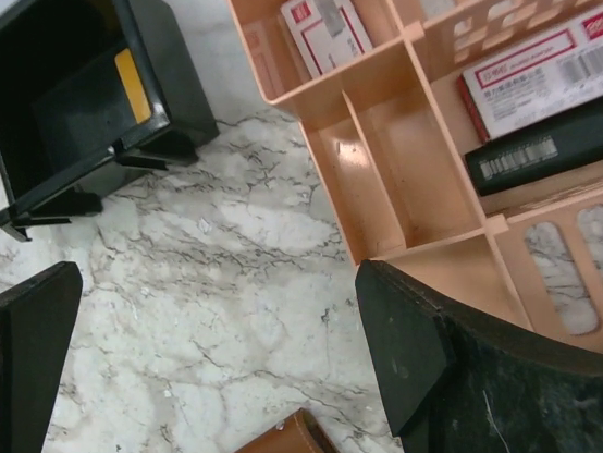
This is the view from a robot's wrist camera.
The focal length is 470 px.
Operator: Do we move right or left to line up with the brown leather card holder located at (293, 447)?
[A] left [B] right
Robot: B
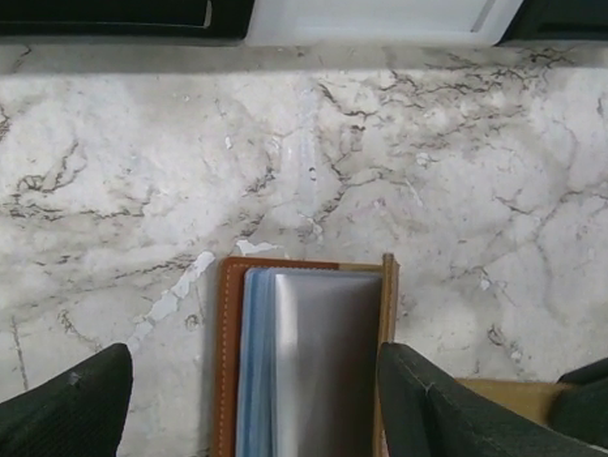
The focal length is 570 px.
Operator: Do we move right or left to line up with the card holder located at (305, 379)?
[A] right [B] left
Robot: A
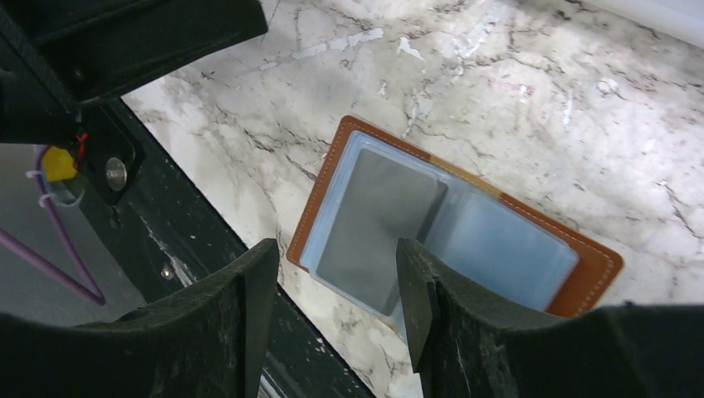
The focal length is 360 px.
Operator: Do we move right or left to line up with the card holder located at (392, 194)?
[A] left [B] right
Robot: B
